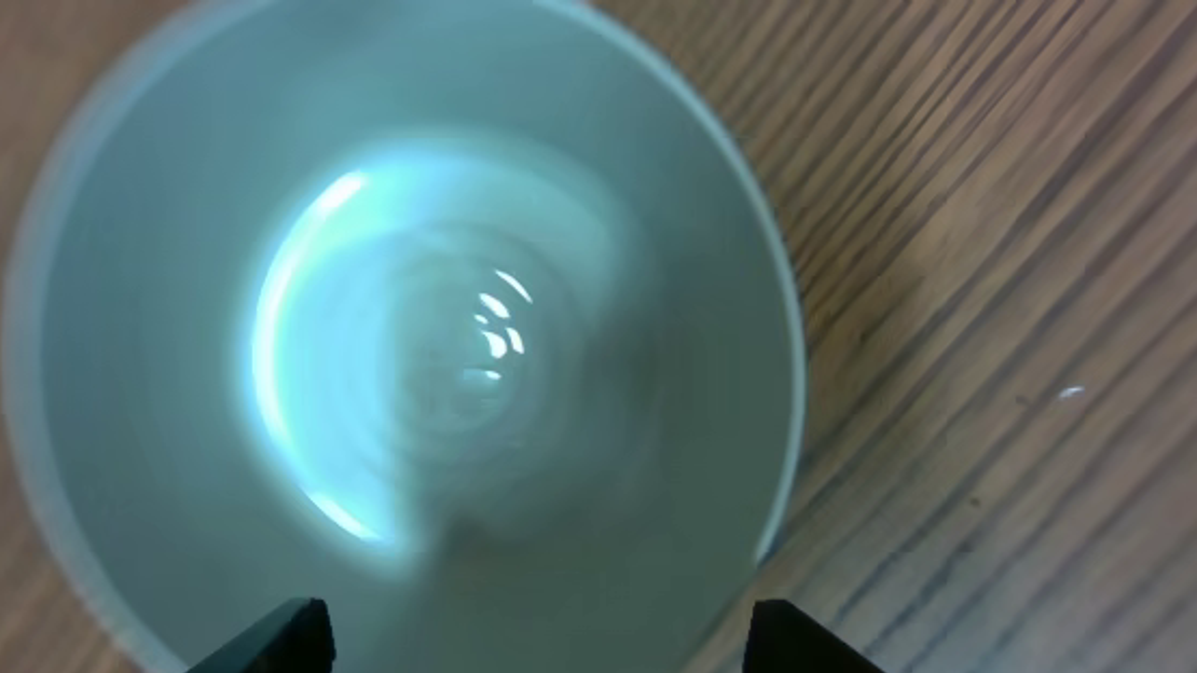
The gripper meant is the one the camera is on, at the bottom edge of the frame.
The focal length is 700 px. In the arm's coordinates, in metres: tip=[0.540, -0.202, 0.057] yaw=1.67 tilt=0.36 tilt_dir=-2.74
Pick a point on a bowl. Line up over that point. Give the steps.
Bowl: pixel (406, 359)
Where the gripper would land: (555, 526)
Gap right in the picture: about -0.032 m
Gap up in the picture: about 0.035 m
Picture right, in the arm's axes = (cos(yaw), sin(yaw)) = (cos(1.67), sin(1.67)) = (-0.099, 0.995)
Picture up, in the arm's axes = (-sin(yaw), cos(yaw)) = (-0.995, -0.099)
Move = gap right * picture right + gap up * picture up = -0.032 * (-0.099, 0.995) + 0.035 * (-0.995, -0.099) = (-0.032, -0.035) m
New position = tip + move = (0.540, -0.202) + (-0.032, -0.035) = (0.508, -0.237) m
Length of the move = sqrt((-0.032)^2 + (-0.035)^2) = 0.047 m
Lined up before the move (within 0.02 m)? 0.047 >= 0.02, so no
